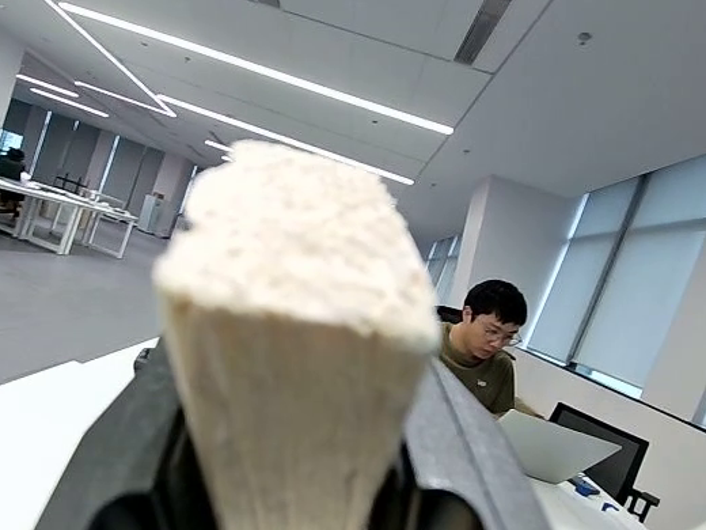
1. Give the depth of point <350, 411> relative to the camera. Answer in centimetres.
5.6 centimetres
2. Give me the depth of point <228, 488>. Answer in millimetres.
59 millimetres
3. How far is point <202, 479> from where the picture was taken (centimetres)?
6.3 centimetres
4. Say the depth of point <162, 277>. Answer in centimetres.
5.1 centimetres
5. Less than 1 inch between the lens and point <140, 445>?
no
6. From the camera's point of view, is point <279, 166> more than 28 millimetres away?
yes
